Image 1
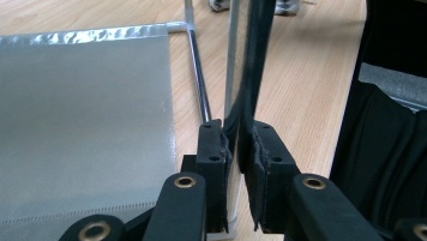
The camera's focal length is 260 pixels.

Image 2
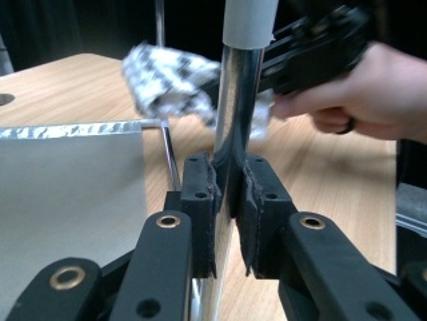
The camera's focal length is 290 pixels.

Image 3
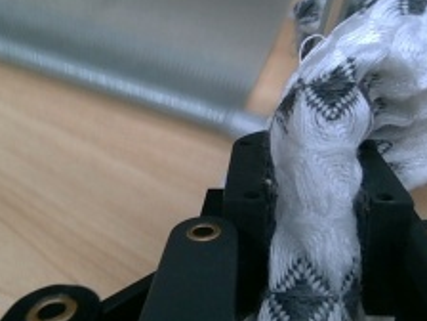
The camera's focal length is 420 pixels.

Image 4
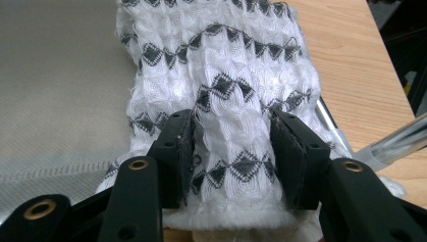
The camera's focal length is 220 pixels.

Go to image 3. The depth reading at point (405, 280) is 72mm.
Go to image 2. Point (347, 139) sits 381mm from the camera.
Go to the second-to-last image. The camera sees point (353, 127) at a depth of 79mm.
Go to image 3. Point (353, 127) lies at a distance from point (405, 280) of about 30mm.
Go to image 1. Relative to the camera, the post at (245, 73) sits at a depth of 78mm.
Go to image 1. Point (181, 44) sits 319mm from the camera.
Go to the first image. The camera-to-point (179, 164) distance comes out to 199mm.
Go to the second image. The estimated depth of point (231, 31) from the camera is 73mm.
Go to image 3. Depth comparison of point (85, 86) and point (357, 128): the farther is point (85, 86).
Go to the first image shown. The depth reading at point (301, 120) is 233mm.
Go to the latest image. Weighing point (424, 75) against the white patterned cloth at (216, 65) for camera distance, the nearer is the white patterned cloth at (216, 65).
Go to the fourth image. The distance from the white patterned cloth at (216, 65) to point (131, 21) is 55mm.
